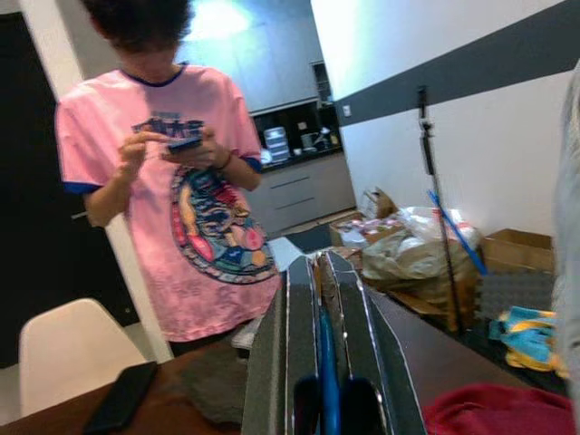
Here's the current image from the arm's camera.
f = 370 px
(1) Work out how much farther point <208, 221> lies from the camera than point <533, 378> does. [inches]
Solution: 9.9 in.
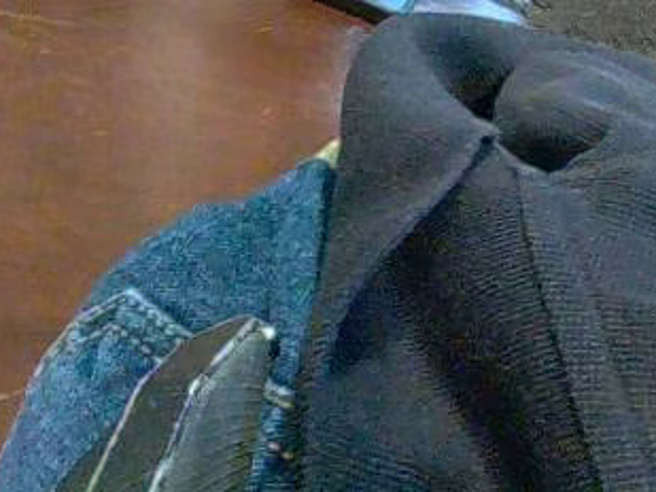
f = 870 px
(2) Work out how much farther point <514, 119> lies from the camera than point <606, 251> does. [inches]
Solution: 1.8 in.
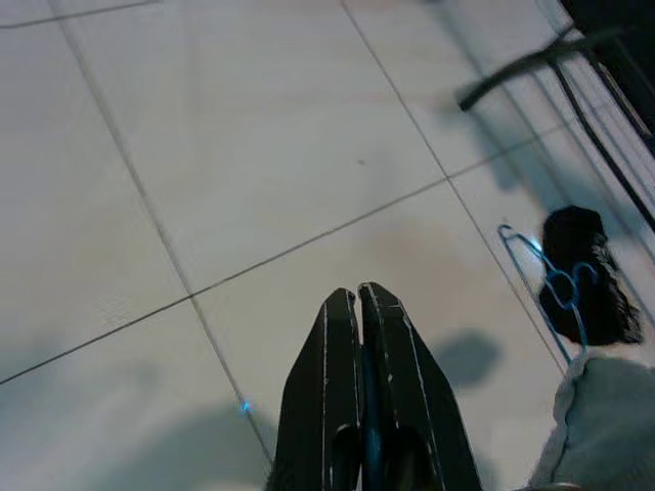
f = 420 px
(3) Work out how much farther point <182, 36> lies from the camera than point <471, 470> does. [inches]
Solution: 30.1 in.
